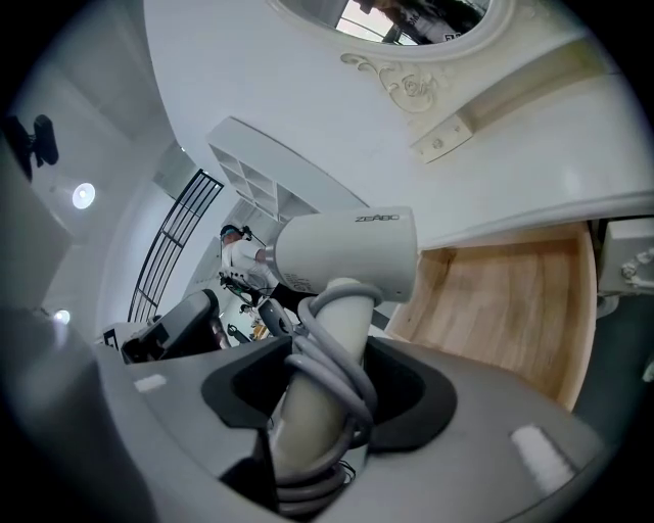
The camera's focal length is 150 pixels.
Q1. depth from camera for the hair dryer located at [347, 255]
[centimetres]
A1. The camera is 10.3 centimetres from the hair dryer located at [347, 255].

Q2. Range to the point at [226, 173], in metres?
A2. It's about 1.198 metres away.

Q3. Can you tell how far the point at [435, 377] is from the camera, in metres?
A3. Roughly 0.049 metres.

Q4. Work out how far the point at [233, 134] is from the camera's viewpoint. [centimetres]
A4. It's roughly 77.0 centimetres from the lens.

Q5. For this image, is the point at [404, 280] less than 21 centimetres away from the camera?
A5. Yes

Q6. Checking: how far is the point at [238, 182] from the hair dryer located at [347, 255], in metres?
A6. About 1.776 metres apart.

